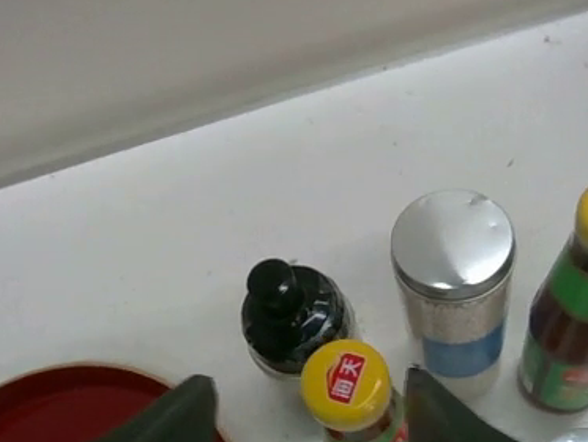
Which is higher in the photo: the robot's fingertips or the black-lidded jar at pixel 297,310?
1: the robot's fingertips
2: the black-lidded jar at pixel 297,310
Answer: 2: the black-lidded jar at pixel 297,310
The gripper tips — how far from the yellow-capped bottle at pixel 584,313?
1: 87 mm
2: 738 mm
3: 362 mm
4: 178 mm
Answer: 4: 178 mm
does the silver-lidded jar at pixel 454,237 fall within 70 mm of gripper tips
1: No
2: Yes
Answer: 1: No
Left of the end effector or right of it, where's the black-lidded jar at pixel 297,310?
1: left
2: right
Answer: 1: left
